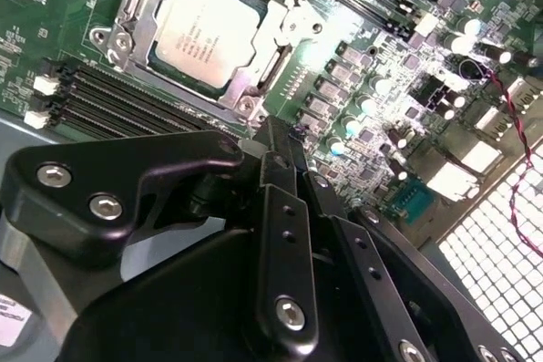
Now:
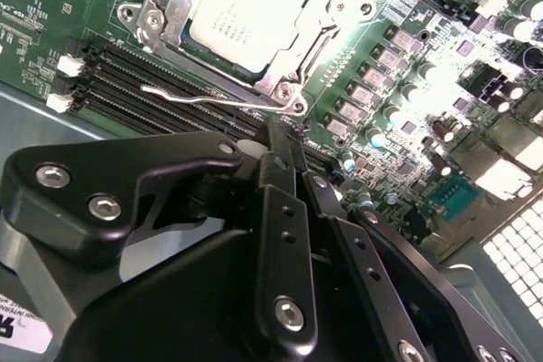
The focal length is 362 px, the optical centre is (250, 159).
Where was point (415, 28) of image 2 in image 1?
[363, 45]
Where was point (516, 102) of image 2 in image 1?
[462, 110]
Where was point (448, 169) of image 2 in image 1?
[405, 173]
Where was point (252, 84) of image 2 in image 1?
[216, 99]
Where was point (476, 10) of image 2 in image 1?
[415, 28]
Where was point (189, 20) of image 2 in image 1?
[155, 42]
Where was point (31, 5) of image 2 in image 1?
[10, 31]
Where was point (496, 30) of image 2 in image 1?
[437, 45]
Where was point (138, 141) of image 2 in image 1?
on the gripper
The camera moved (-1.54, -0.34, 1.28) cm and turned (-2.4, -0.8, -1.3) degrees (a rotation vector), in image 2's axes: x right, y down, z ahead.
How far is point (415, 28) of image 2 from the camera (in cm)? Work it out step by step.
Match in image 1: (363, 45)
Lens distortion: small
Without the rotation = (363, 45) rotated by (2.4, 0.8, 1.3) degrees = (373, 30)
Shift in x = 373 - 415 = -42 px
Pixels from centre = 373 - 250 = 123 px
Depth = (focal length · move right - pixels from centre · move ahead) / shift = (362 · (-1.54) - 123 · 1.28) / (-42) = (-557.48 - 157.44) / (-42) = -714.92 / (-42) = 17.0 cm
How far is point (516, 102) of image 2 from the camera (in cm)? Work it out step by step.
Match in image 1: (462, 110)
Lens distortion: small
Without the rotation = (462, 110) rotated by (2.4, 0.8, 1.3) degrees = (471, 99)
Shift in x = 471 - 516 = -45 px
Pixels from centre = 471 - 250 = 221 px
Depth = (focal length · move right - pixels from centre · move ahead) / shift = (362 · (-1.54) - 221 · 1.28) / (-45) = (-557.48 - 282.88) / (-45) = -840.36 / (-45) = 18.7 cm
